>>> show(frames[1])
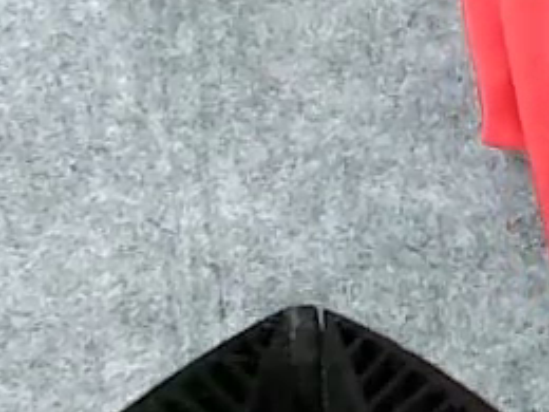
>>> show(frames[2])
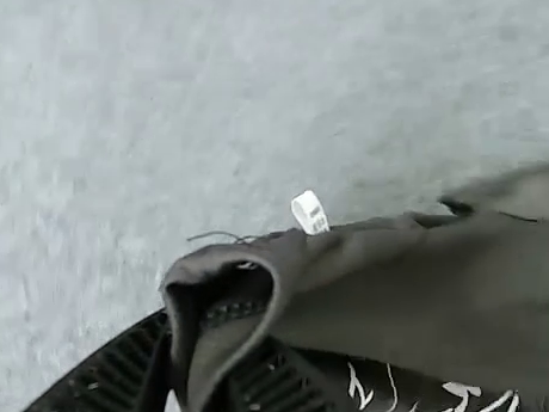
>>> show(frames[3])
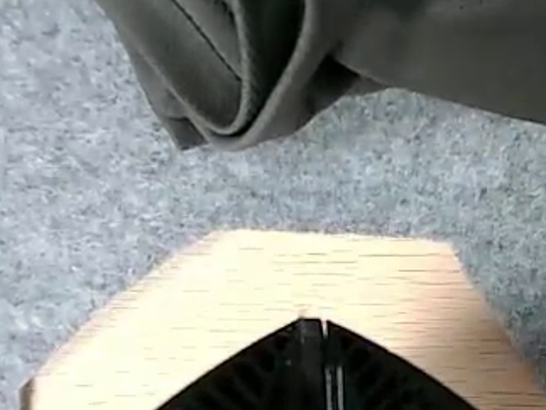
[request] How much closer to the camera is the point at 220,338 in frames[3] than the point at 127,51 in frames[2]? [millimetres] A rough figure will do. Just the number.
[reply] 188
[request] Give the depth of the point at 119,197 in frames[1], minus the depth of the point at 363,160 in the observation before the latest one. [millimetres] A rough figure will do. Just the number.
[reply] -140
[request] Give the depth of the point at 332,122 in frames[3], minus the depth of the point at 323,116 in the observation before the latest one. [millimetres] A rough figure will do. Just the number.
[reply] -201
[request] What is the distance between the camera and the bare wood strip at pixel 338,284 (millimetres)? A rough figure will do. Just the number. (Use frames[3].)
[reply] 195
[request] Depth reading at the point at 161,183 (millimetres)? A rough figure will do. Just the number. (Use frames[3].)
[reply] 186
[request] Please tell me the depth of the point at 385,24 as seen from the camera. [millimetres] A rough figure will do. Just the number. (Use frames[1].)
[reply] 204
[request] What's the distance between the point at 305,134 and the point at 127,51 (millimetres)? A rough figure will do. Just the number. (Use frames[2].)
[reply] 143
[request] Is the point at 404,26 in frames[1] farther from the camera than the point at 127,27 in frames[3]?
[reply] yep
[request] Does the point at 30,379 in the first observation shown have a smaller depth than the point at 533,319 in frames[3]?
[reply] nope
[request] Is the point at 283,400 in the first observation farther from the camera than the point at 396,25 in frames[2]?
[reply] nope
